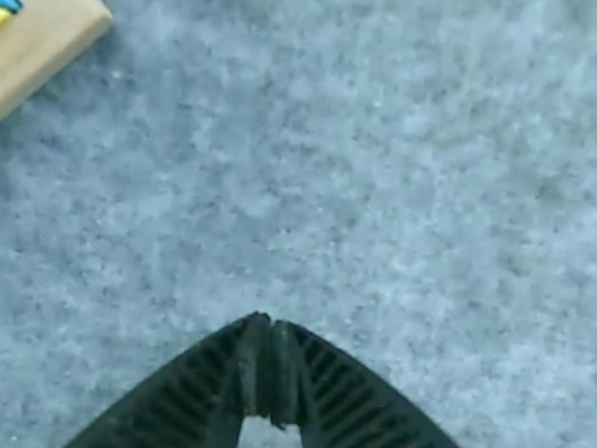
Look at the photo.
How far off is the surface at x=433, y=312 from whoever took this picture? Answer in centimeters.
Around 13 centimetres
What is the depth value of the surface at x=43, y=196? Answer in centimeters.
Around 13 centimetres
What's the depth of the surface at x=41, y=2 in this frame? Answer in centimeters.
Around 11 centimetres
